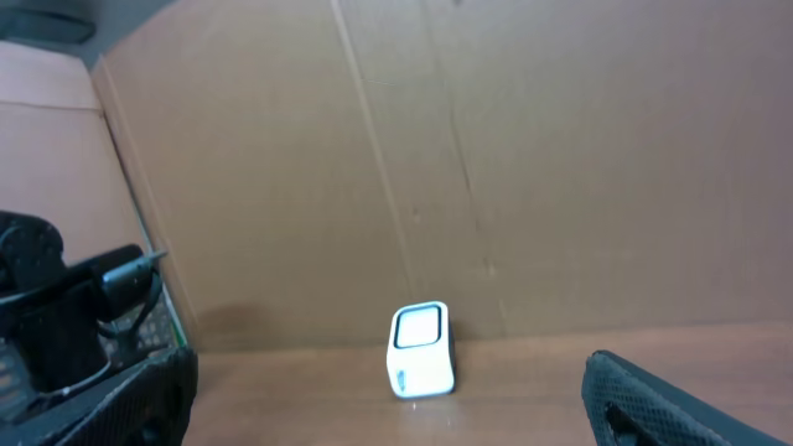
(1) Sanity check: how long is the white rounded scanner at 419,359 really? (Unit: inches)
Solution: I'd guess 5.5 in.
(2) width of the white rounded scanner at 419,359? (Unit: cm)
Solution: Looks like 9.2 cm.
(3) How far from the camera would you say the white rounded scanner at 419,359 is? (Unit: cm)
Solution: 55.0 cm, roughly.
